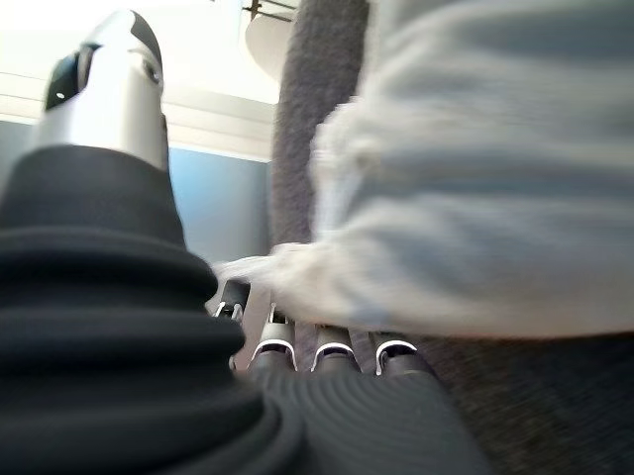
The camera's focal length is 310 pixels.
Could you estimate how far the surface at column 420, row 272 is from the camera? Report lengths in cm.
8.5 centimeters

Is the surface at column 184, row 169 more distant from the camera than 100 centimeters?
no

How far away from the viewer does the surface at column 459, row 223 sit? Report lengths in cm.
8.1 centimeters

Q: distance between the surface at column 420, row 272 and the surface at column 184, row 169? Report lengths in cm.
58.0 centimeters

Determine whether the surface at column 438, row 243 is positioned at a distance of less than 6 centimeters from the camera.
no

